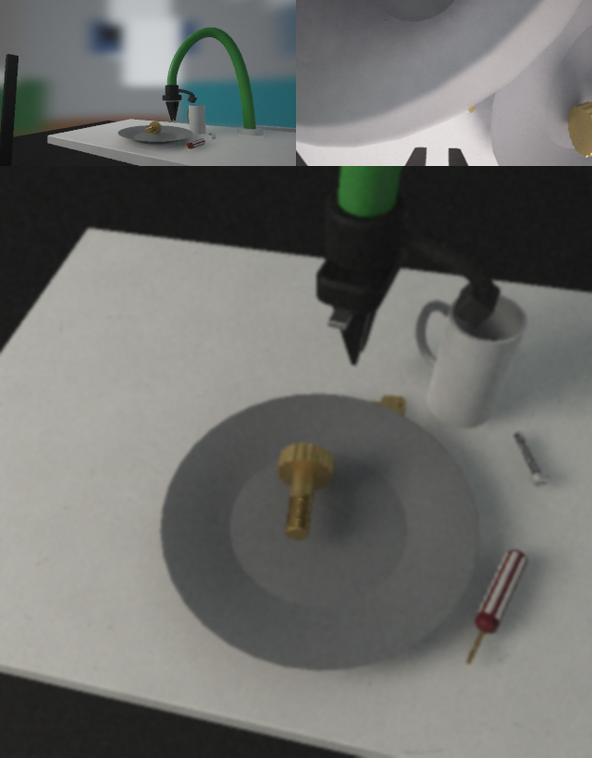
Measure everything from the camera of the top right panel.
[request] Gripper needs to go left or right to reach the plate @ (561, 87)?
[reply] Hmm, right.
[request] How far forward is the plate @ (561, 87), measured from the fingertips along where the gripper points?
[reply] The plate @ (561, 87) is 37 mm ahead.
